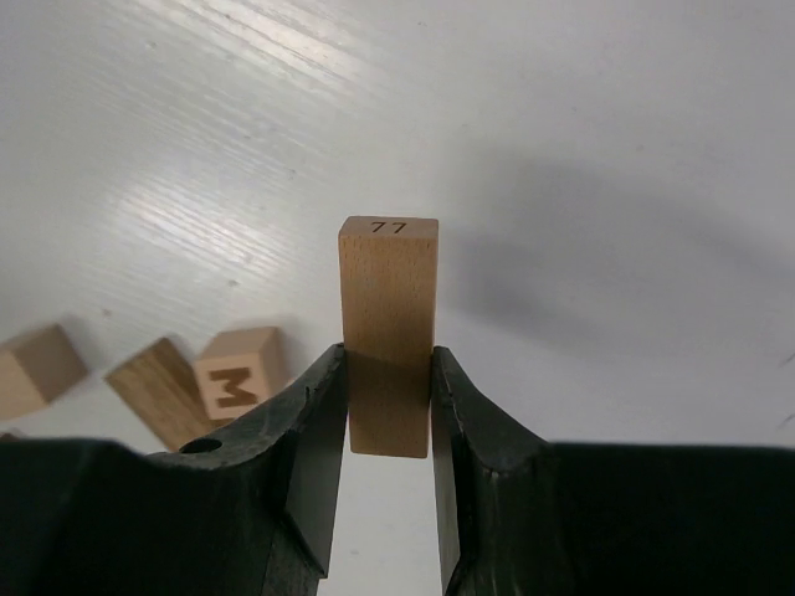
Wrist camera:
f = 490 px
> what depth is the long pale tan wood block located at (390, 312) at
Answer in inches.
That's 5.1 in.
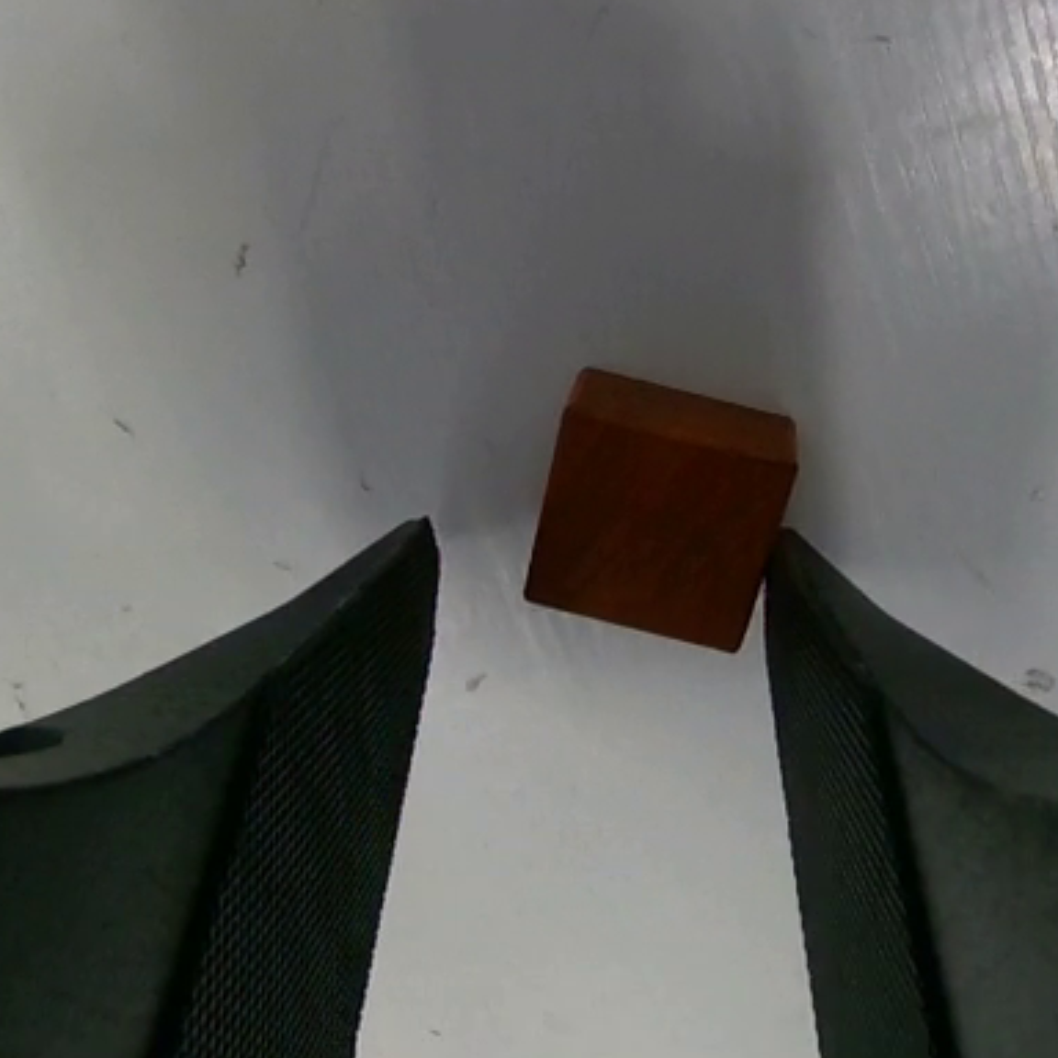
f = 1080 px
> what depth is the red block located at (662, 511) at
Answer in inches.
That's 5.4 in.
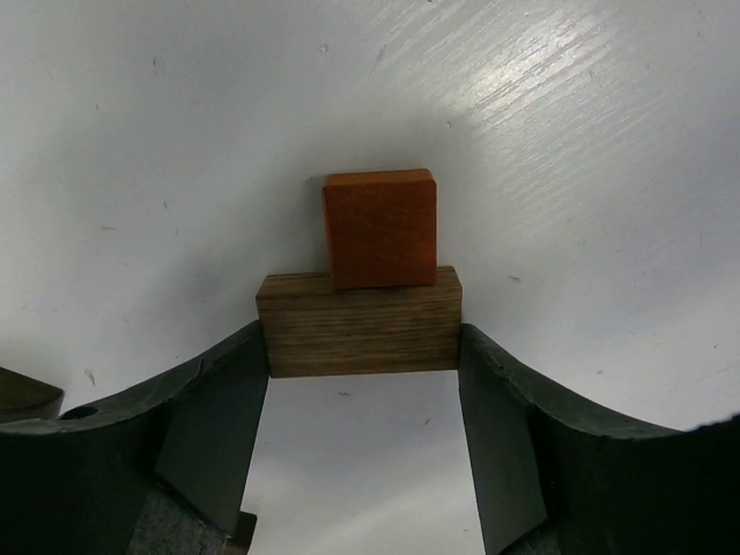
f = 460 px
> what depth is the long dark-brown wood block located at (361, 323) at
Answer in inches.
That's 5.2 in.
